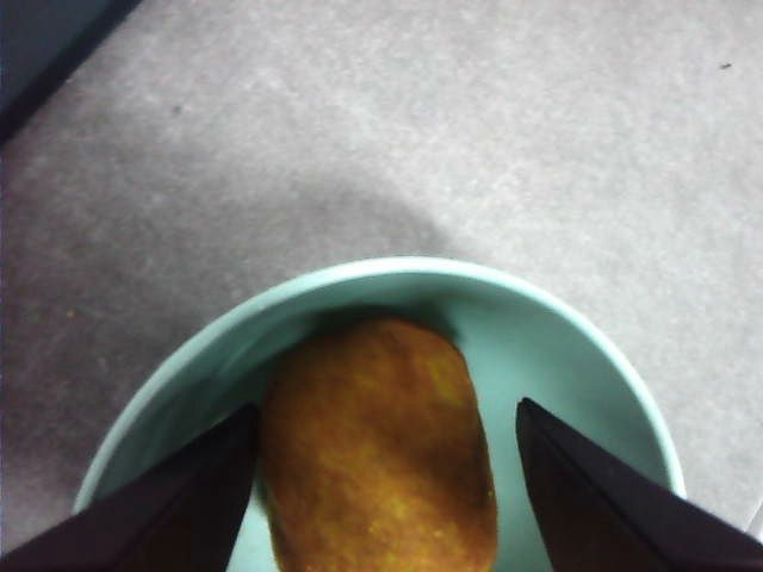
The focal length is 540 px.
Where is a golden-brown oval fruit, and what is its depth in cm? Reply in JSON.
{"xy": [374, 447], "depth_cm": 10.5}
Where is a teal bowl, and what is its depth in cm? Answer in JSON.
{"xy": [526, 344], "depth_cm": 12.9}
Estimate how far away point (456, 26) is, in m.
0.165
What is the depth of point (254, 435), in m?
0.119
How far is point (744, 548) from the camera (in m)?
0.068
